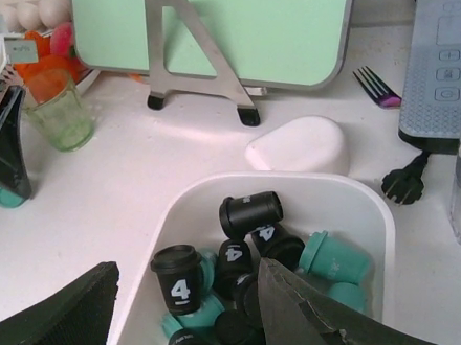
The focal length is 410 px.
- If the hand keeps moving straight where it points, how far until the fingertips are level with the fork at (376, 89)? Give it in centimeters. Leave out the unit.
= 28.3
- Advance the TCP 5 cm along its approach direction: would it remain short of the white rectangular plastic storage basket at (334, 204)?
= yes
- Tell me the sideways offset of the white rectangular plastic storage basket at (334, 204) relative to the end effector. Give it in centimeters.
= right: 11.3
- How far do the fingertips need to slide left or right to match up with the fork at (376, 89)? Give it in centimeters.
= right: 19.4
